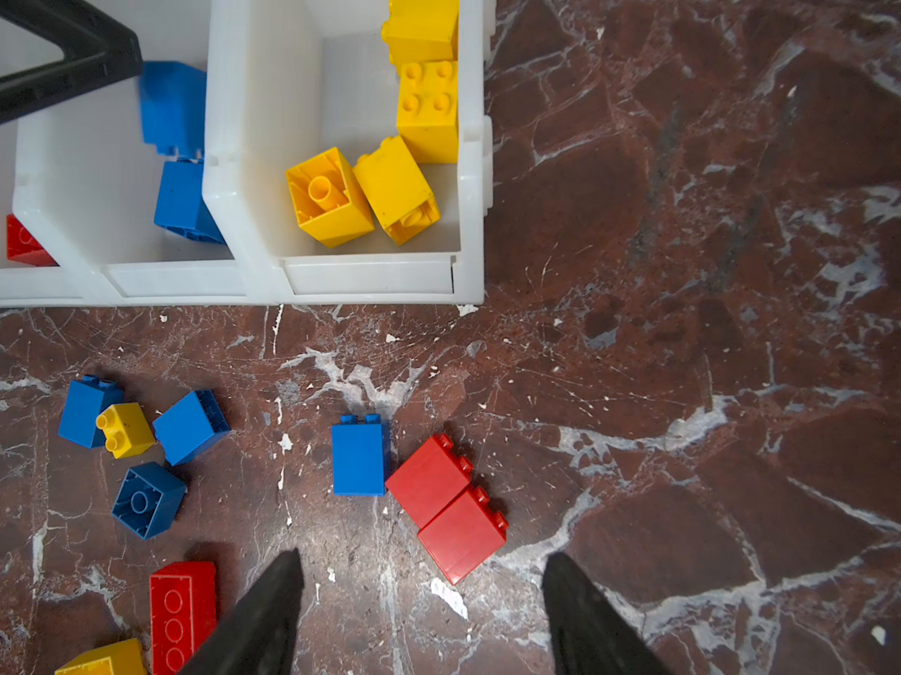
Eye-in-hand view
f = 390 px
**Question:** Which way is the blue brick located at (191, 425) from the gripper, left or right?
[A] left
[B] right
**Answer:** A

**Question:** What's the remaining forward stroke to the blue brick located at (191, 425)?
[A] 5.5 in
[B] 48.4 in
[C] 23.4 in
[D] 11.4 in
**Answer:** A

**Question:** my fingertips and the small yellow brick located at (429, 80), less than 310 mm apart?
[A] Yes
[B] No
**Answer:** A

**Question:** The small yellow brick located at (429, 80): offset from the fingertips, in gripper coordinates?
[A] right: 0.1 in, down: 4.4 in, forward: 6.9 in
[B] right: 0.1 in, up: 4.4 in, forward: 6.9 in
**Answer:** B

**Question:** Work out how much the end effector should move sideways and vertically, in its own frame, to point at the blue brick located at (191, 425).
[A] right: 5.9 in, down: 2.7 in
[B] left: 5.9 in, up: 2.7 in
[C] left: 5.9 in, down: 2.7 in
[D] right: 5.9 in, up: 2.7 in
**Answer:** C

